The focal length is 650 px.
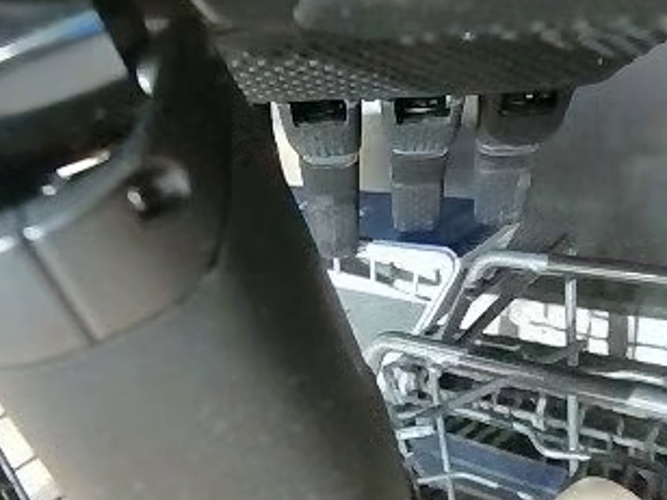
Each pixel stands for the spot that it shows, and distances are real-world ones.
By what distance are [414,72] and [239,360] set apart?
0.041 meters

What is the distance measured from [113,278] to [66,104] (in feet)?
0.045

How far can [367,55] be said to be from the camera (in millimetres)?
78

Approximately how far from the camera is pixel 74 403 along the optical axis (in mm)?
60

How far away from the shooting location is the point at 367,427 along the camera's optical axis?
0.077 m

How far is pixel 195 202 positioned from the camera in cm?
5.7

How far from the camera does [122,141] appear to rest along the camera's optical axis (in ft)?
0.181

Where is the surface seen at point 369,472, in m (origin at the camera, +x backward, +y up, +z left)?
(-0.077, -0.027, -0.004)

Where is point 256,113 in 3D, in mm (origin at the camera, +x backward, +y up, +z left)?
(-69, 13, 7)

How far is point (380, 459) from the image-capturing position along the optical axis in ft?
0.261

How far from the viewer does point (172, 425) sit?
0.200ft

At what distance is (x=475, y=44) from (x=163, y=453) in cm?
5.2

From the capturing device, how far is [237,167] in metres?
0.062

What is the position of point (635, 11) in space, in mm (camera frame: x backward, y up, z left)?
(-61, 21, -27)

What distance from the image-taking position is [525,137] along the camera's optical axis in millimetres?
131

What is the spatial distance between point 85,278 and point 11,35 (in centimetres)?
1.9
